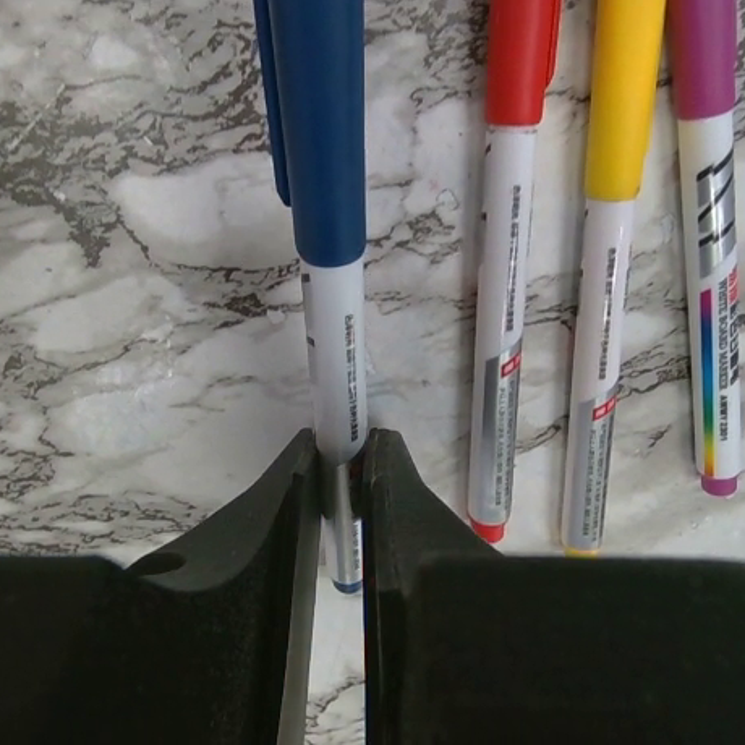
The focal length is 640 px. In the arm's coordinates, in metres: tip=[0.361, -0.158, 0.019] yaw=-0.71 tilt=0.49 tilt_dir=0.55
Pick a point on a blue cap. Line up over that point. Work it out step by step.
Blue cap: pixel (308, 7)
Where the gripper would land: (346, 443)
Offset right in the picture ≈ -0.008 m
Offset up in the picture ≈ 0.085 m
Picture right, in the arm's axes = (cos(yaw), sin(yaw)) = (cos(-0.71), sin(-0.71)) = (0.758, -0.652)
Picture up, in the arm's axes = (-sin(yaw), cos(yaw)) = (0.652, 0.758)
Move = offset right × picture right + offset up × picture up = -0.008 × (0.758, -0.652) + 0.085 × (0.652, 0.758) = (0.049, 0.070) m
New position = tip + move = (0.361, -0.158) + (0.049, 0.070) = (0.410, -0.088) m
Distance to move = √(0.049² + 0.070²) = 0.085 m
Lined up to begin with (within 0.02 m)? 0.085 ≥ 0.02, so no
